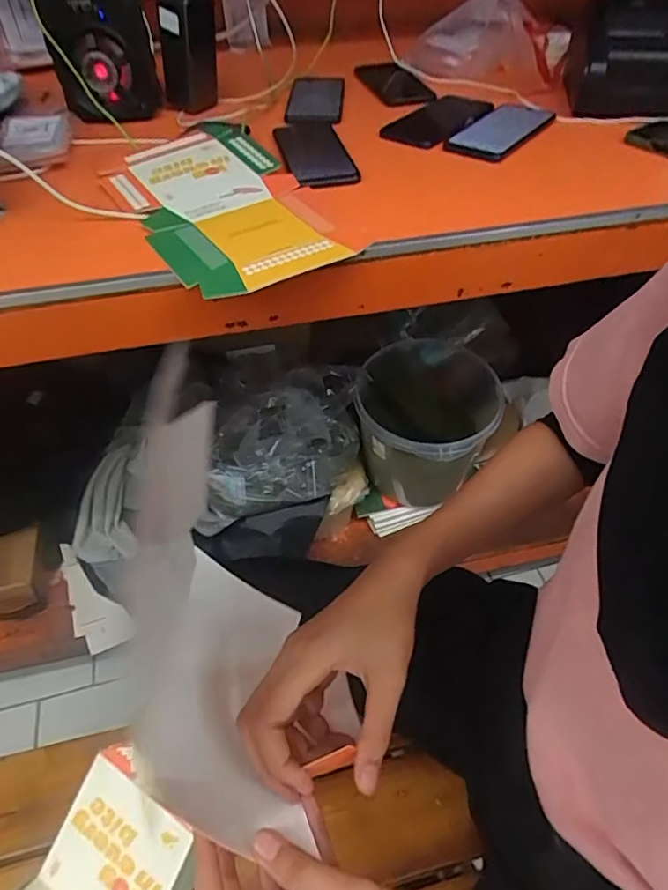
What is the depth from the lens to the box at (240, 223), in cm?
56.2
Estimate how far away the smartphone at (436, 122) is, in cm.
70.0
